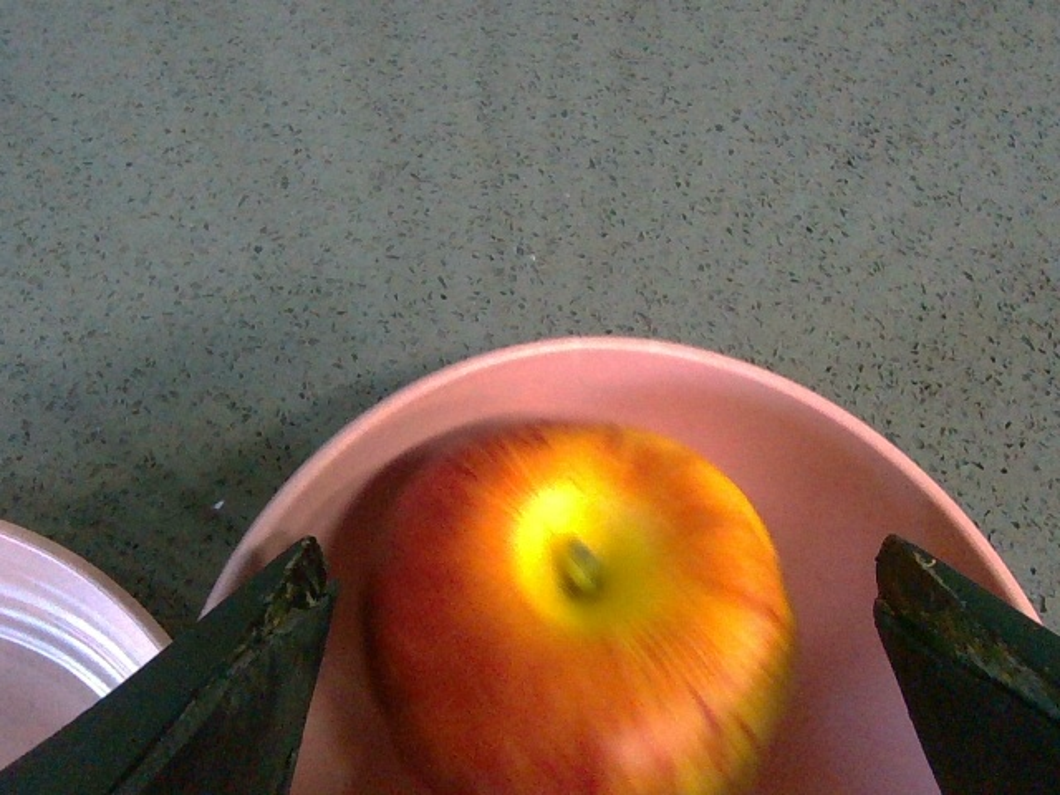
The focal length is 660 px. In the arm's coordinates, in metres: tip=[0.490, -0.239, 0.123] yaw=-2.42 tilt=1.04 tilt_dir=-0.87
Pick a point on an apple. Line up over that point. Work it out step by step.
Apple: pixel (570, 638)
Where the gripper would land: (587, 545)
Error right in the picture ≈ -0.003 m
Error up in the picture ≈ -0.014 m
Picture right, in the arm's axes = (cos(yaw), sin(yaw)) = (cos(-2.42), sin(-2.42)) = (-0.751, -0.661)
Picture up, in the arm's axes = (-sin(yaw), cos(yaw)) = (0.661, -0.751)
Move = error right × picture right + error up × picture up = -0.003 × (-0.751, -0.661) + (-0.014) × (0.661, -0.751) = (-0.007, 0.012) m
Goal = tip + move = (0.490, -0.239) + (-0.007, 0.012) = (0.483, -0.227) m
Distance to move = √((-0.007)² + 0.012²) = 0.014 m
Lined up before the move (within 0.02 m)? 0.014 < 0.02, so yes
